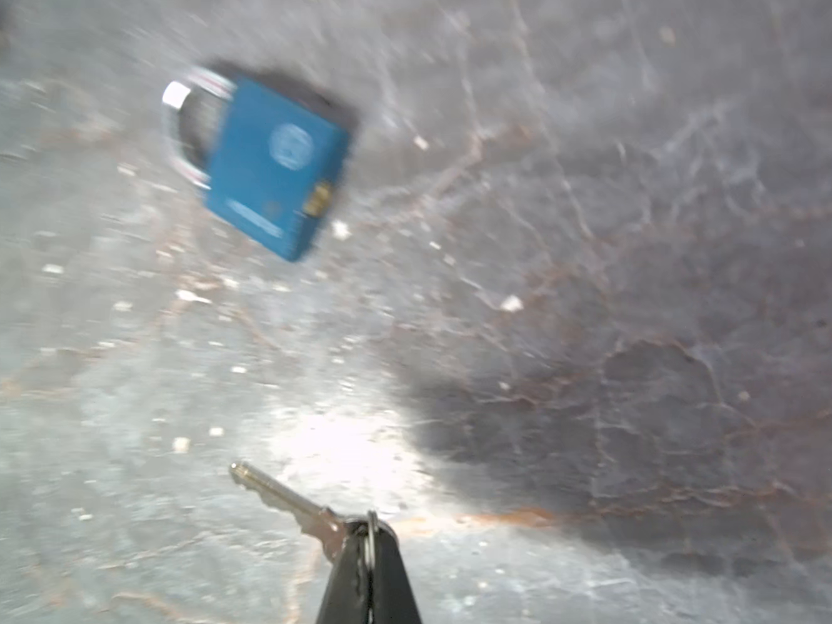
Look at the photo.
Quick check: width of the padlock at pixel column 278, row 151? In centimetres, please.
Something like 3.7 centimetres.

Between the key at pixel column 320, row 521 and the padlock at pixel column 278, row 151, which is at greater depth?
The key is further away.

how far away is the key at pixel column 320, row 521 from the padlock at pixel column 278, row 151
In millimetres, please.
I get 108 millimetres.

